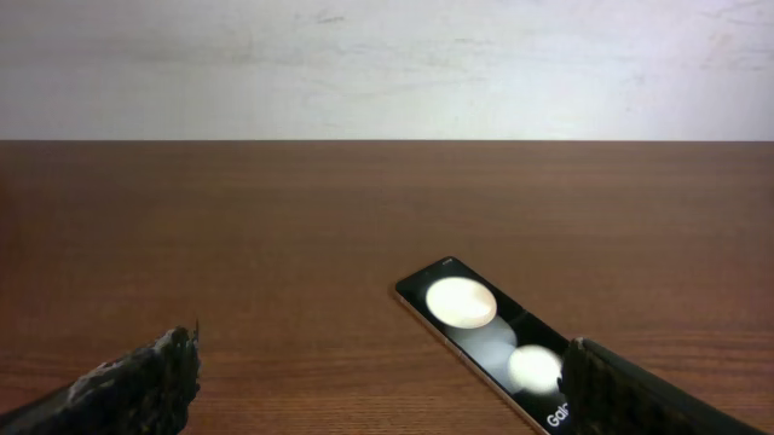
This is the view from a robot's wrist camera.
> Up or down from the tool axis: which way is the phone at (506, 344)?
down
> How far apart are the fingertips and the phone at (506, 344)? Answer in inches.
8.6 in
